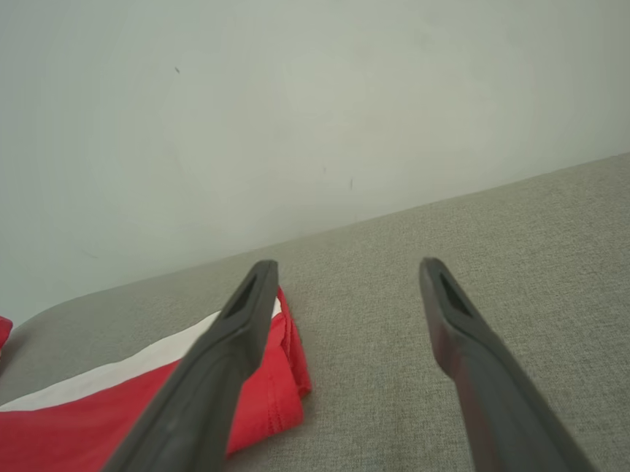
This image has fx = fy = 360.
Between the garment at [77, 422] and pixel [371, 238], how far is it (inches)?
roughly 10.8 inches
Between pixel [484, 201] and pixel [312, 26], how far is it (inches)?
roughly 12.3 inches
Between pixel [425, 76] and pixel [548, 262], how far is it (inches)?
roughly 12.5 inches
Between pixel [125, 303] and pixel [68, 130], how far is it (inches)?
roughly 13.5 inches
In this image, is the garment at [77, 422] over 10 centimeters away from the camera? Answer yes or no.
yes
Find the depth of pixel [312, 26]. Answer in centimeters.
roughly 45.8 centimeters
